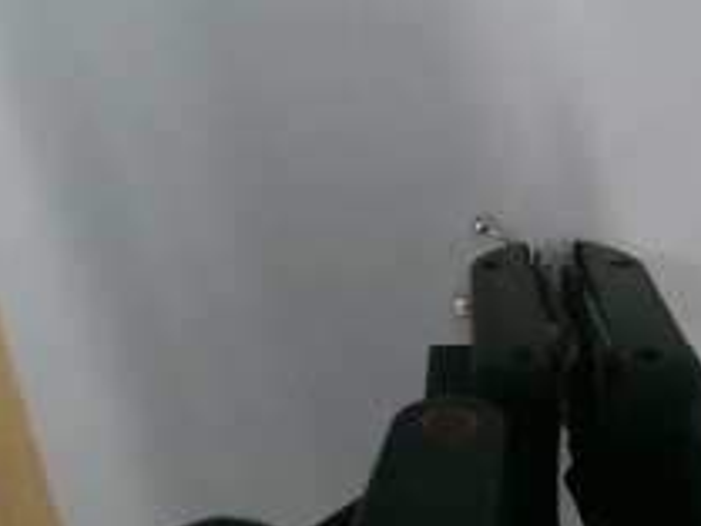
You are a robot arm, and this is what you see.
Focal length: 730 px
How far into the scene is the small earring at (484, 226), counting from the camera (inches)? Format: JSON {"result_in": 4.3}
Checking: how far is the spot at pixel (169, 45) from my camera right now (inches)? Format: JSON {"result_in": 4.7}
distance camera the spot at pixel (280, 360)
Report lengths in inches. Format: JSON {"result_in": 4.7}
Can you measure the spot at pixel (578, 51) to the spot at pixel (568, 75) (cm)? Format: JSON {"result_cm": 0.4}
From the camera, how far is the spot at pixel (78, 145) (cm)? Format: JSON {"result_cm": 12.5}
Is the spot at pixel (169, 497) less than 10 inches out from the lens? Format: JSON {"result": true}
